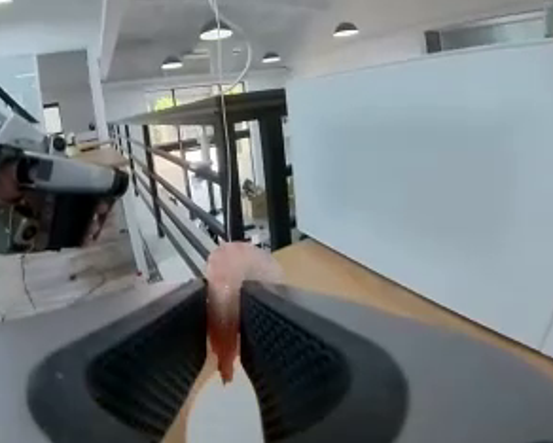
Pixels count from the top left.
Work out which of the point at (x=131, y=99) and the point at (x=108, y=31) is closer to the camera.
the point at (x=108, y=31)
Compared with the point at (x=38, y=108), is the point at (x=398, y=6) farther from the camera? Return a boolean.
true
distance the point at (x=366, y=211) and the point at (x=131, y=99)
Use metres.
roughly 7.9 metres
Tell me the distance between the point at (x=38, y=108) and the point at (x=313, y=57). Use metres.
roughly 7.2 metres
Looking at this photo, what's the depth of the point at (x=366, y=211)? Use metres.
roughly 0.4 metres
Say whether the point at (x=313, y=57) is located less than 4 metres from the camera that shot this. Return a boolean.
false
